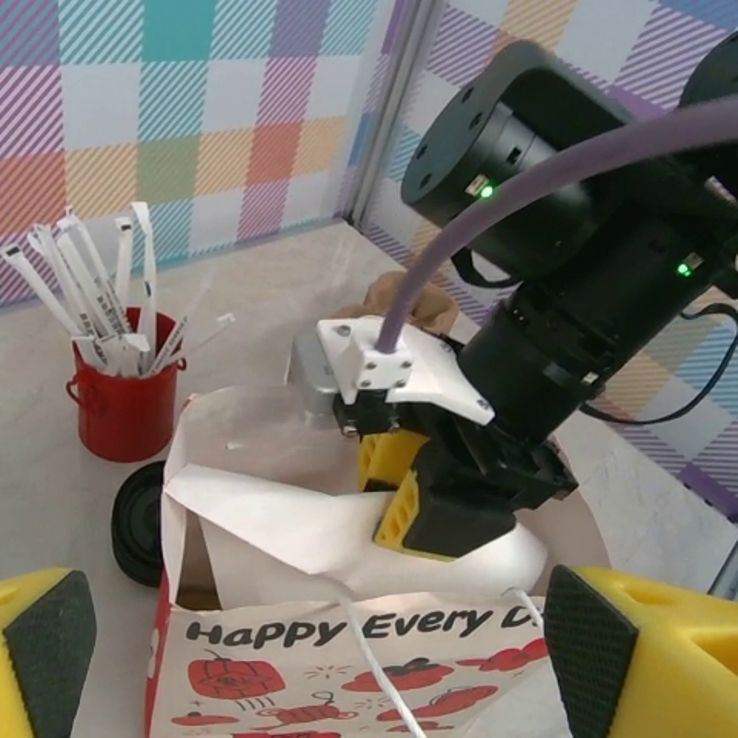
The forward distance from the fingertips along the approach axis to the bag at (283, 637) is 11.1 cm.
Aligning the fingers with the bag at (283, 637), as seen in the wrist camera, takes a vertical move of 14.0 cm down.
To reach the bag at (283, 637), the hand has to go left.
